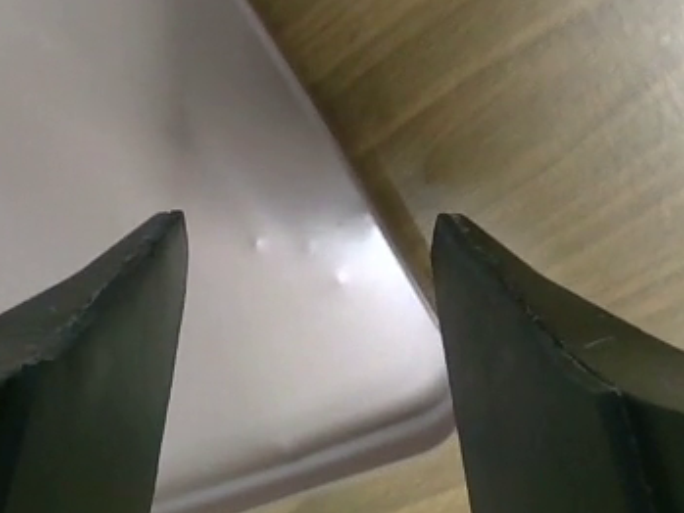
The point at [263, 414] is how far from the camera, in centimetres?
20.3 centimeters.
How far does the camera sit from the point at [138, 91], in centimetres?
16.9 centimeters.
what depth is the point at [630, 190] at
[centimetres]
16.2 centimeters.
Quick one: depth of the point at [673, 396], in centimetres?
7.2 centimeters.
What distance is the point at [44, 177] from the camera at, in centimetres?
18.2 centimeters.
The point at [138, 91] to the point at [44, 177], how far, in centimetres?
3.5 centimeters.
